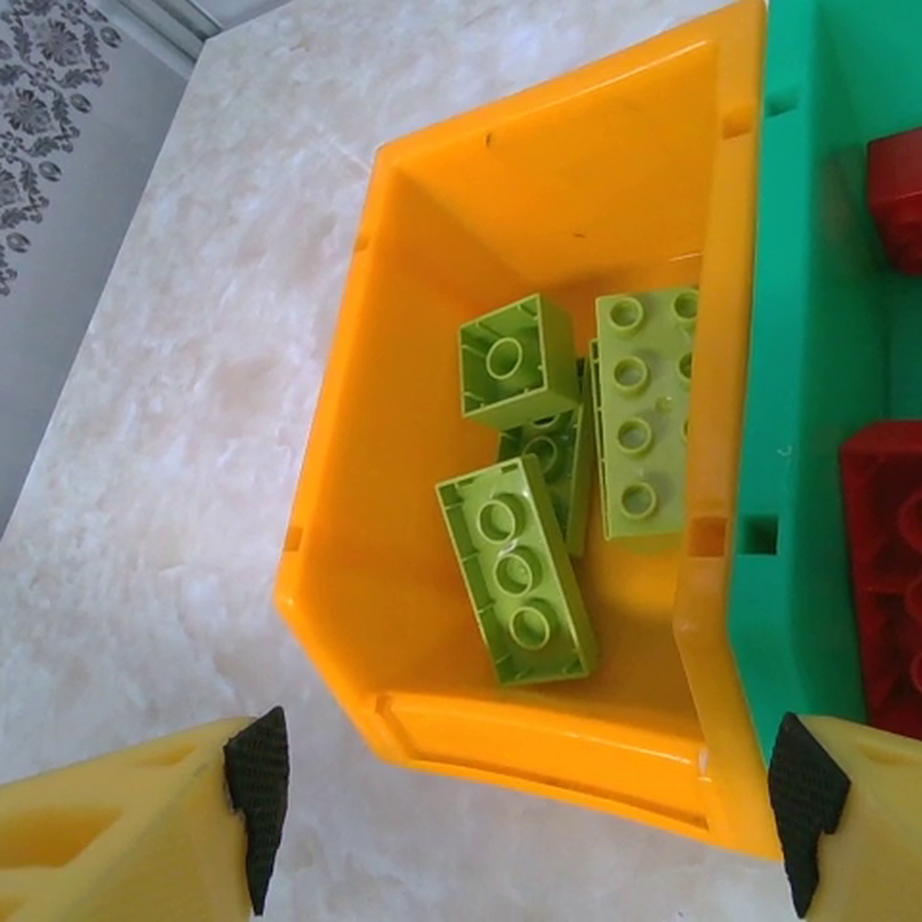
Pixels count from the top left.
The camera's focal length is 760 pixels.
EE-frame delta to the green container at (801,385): Right 5 centimeters, then up 3 centimeters, then forward 5 centimeters
